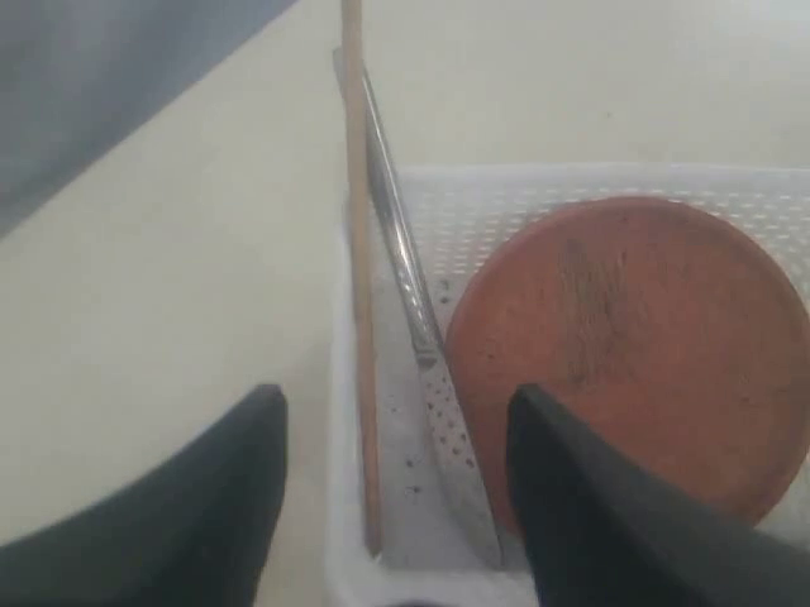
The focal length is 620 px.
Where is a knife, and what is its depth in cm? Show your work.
Pixel: (411, 305)
Edge pixels: (367, 144), (485, 561)
Span in the image = √((485 − 367)² + (561 − 144)²) = 433 px
True span ≈ 17.4 cm
Distance = focal length × true span ÷ span in the image = 620 × 17.4 ÷ 433 = 24.9 cm
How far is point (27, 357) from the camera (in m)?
0.28
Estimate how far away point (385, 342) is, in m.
0.29
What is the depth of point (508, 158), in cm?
33.6
